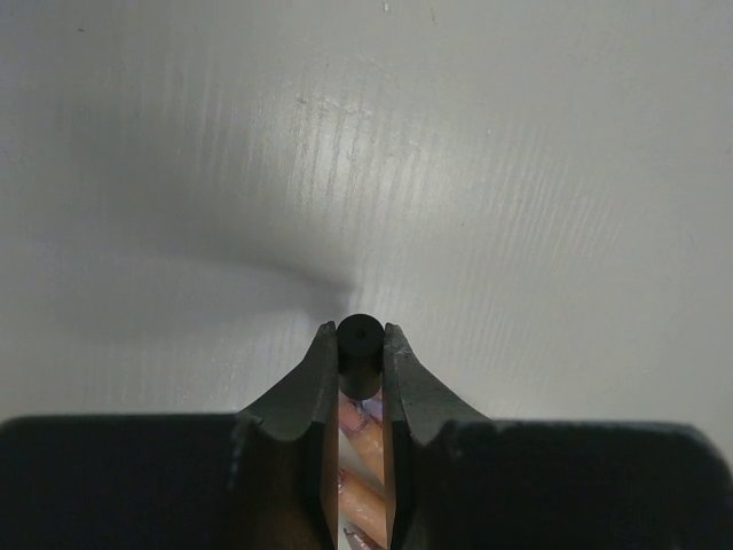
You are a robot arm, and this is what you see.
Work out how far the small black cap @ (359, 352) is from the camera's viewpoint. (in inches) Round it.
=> Around 5 inches.
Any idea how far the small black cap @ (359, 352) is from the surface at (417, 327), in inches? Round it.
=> 2 inches or so.
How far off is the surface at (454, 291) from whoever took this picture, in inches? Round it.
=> Close to 7 inches.
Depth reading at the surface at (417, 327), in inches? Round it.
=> I'd say 7 inches.
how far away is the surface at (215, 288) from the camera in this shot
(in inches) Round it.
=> That's 6 inches.
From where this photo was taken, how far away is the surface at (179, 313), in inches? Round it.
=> About 6 inches from the camera.
